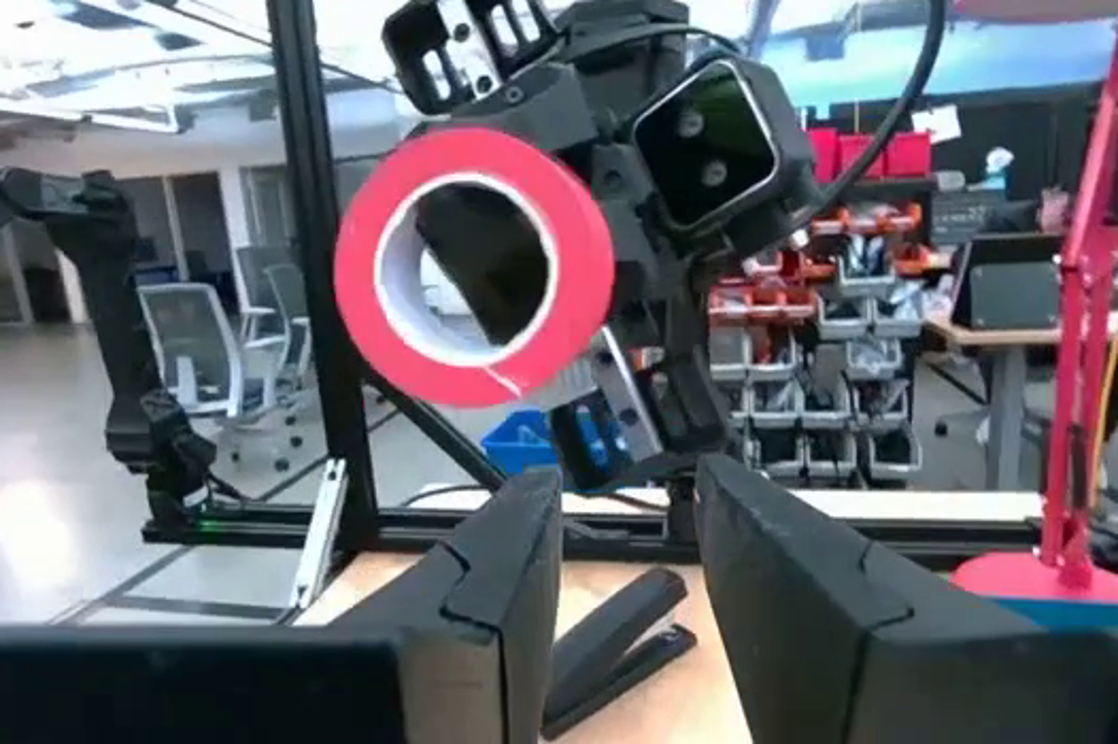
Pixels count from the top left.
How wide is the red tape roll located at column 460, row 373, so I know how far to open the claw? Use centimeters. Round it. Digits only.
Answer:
6
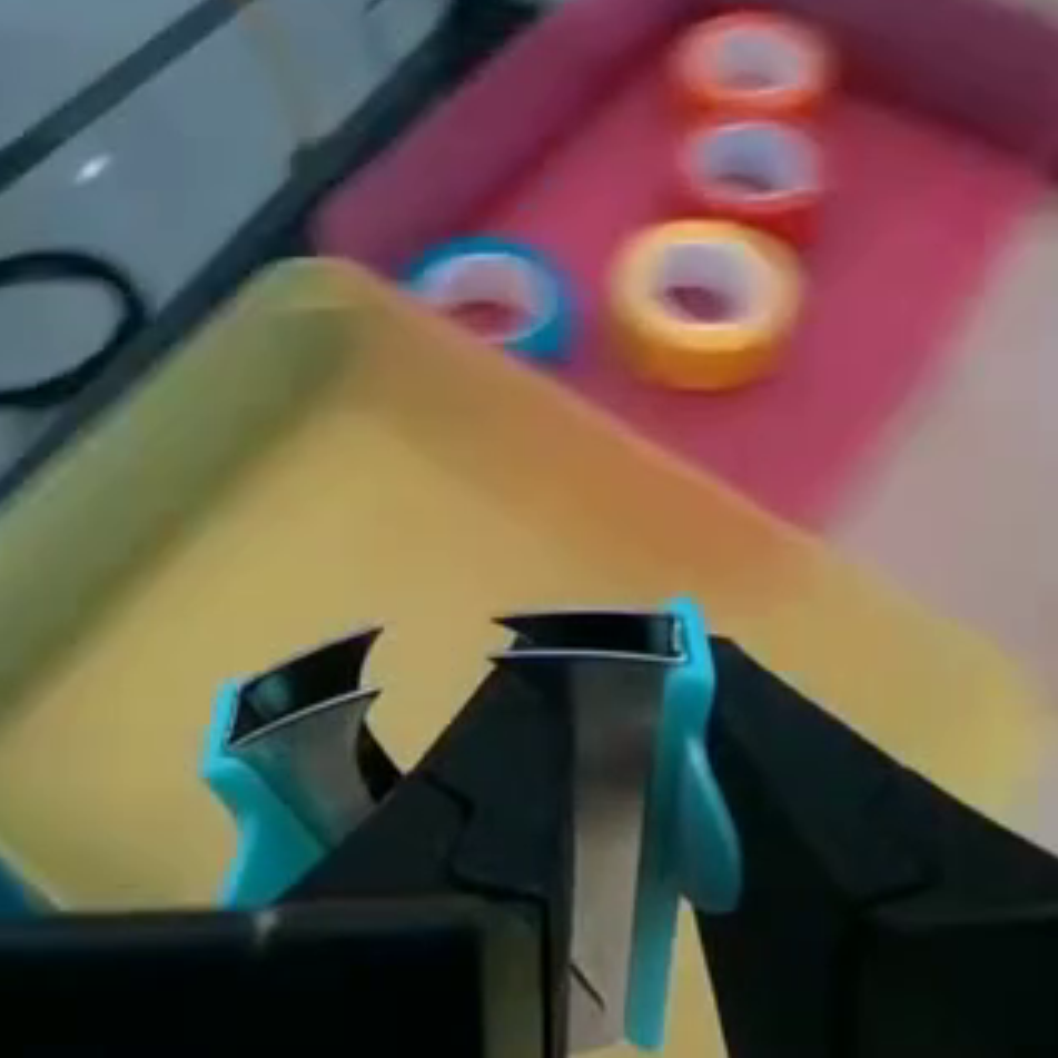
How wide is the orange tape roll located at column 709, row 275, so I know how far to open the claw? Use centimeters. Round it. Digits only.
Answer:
7
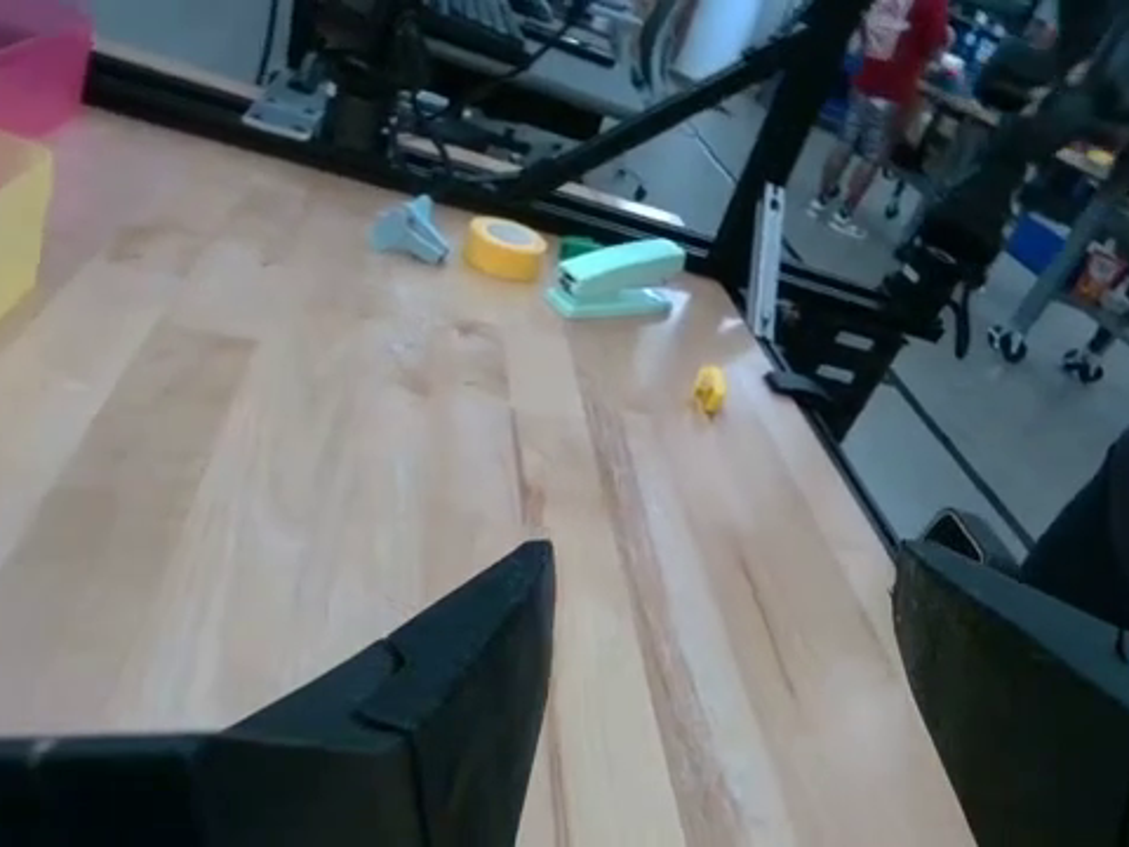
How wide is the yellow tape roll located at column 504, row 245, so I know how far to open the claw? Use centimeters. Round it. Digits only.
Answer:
6
